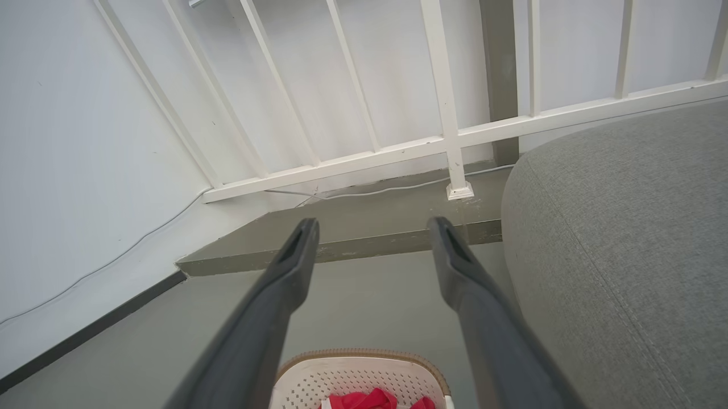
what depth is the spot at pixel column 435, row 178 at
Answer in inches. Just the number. 37.0
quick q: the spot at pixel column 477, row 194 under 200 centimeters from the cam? yes
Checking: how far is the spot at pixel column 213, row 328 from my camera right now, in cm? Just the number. 77.3
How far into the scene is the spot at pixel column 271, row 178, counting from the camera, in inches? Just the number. 35.3
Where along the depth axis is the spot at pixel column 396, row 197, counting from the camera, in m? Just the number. 0.918
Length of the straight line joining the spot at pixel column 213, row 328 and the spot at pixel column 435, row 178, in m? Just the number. 0.810
